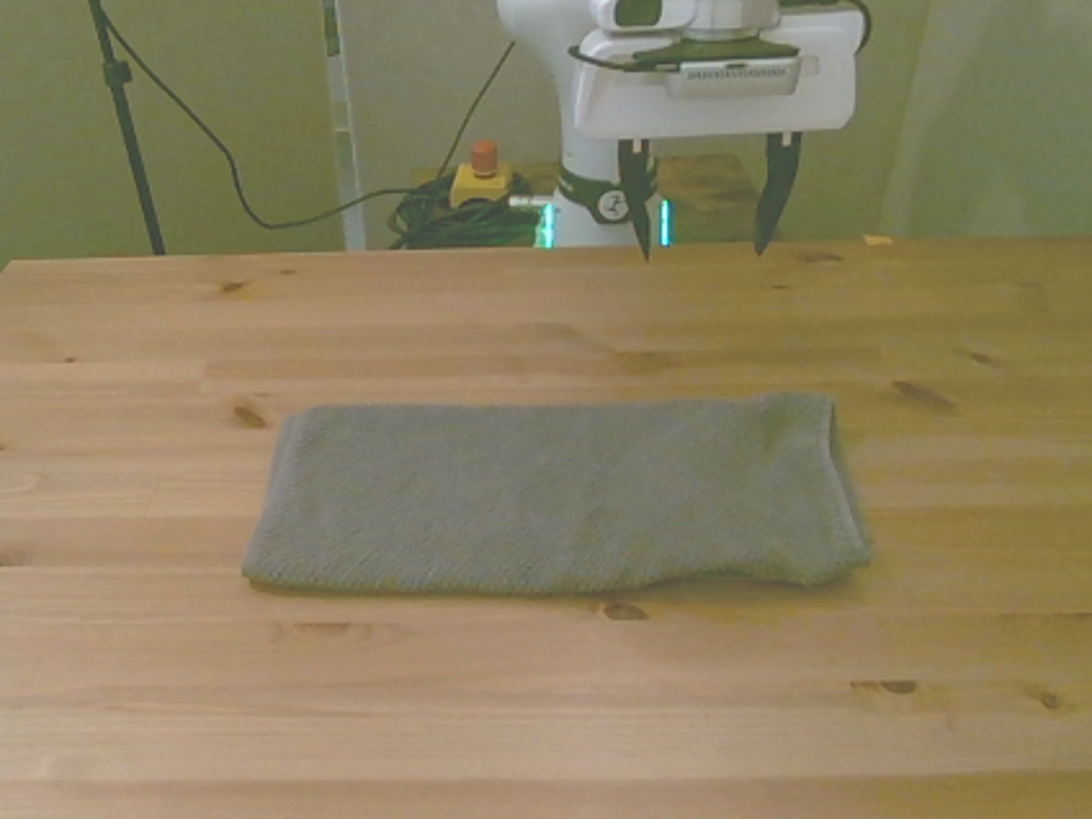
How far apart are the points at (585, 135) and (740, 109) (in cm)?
10.9
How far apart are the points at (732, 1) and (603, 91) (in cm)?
10.4
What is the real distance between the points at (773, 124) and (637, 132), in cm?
9.6
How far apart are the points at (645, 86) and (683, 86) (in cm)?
2.7
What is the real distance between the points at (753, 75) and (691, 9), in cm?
7.6
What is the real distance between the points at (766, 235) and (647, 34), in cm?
18.7
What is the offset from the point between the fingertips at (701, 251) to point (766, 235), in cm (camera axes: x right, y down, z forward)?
4.4, -1.0, -1.9
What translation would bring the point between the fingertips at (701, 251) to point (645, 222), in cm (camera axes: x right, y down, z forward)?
-4.8, -2.0, -2.2
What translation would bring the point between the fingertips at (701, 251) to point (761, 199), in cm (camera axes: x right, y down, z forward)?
3.8, -3.7, -2.6
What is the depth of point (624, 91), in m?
0.711
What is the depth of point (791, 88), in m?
0.708
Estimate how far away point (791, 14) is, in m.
0.698
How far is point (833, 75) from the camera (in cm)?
70.3
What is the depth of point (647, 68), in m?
0.706
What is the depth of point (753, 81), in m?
0.706
